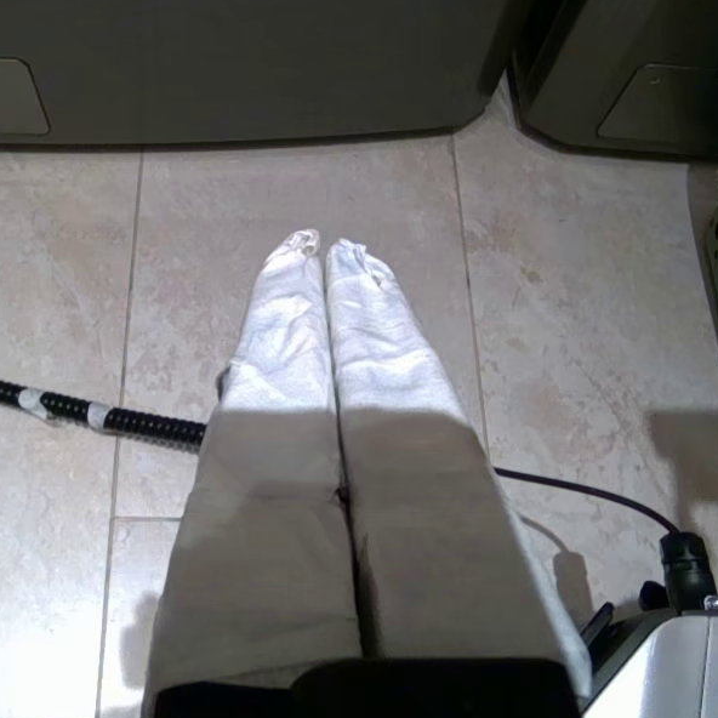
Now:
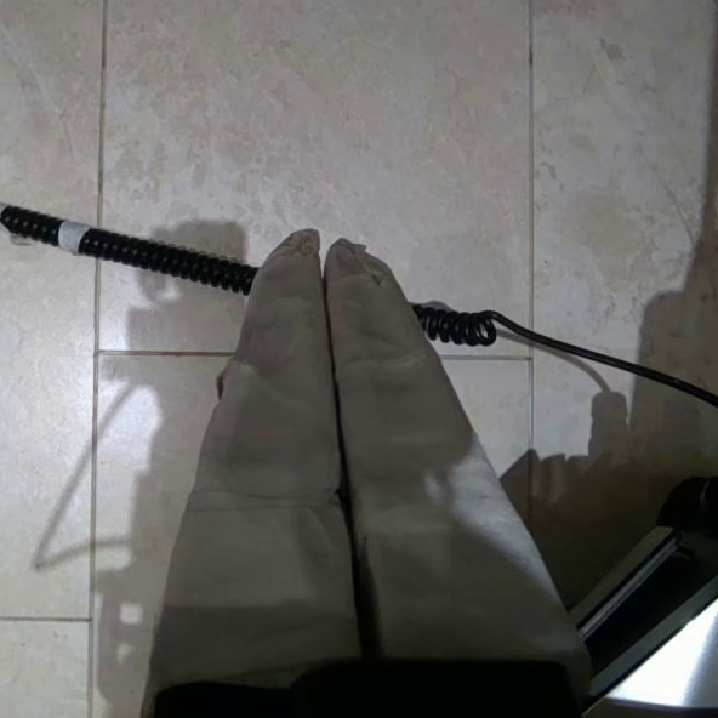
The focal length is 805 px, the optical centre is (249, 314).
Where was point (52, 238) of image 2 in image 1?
[82, 415]
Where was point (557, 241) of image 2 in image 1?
[505, 422]
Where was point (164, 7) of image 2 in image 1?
[179, 247]
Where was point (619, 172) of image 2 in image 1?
[549, 367]
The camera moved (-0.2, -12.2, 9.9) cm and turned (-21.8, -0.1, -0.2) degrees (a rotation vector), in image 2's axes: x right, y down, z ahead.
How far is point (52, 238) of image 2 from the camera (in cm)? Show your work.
In image 1: (82, 415)
Lens distortion: small
With the camera's turn undone = (82, 415) rotated by (21.8, 0.1, 0.2) degrees = (79, 103)
Parallax in y = 103 - 238 = -135 px
Pixels from centre = 103 - 314 = -211 px
Depth = (focal length * move down - pixels from centre * move ahead) / parallax = (805 * (-12.2) - (-211) * 9.9) / (-135) = (-9821 - (-2088.9)) / (-135) = -7732.1 / (-135) = 57.3 cm
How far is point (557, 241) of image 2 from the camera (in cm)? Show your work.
In image 1: (505, 422)
Lens distortion: small
With the camera's turn undone = (505, 422) rotated by (21.8, 0.1, 0.2) degrees = (512, 112)
Parallax in y = 112 - 241 = -129 px
Pixels from centre = 112 - 314 = -202 px
Depth = (focal length * move down - pixels from centre * move ahead) / parallax = (805 * (-12.2) - (-202) * 9.9) / (-129) = (-9821 - (-1999.8)) / (-129) = -7821.2 / (-129) = 60.6 cm
